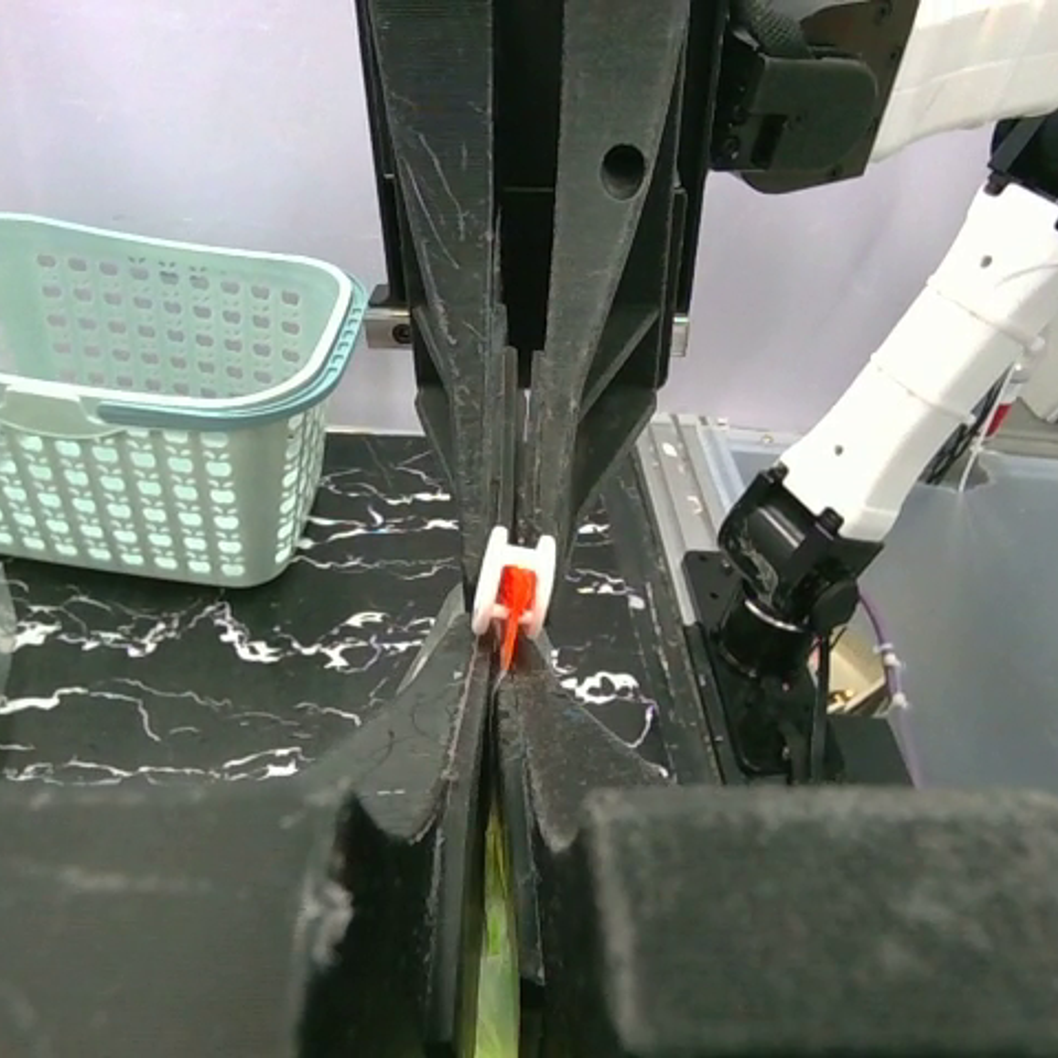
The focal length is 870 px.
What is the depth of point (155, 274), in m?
0.61
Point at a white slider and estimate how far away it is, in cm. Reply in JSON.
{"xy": [512, 587], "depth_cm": 13.9}
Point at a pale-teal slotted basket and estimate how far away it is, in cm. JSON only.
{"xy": [102, 397], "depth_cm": 46.1}
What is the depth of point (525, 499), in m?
0.15
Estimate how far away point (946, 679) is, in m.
0.63
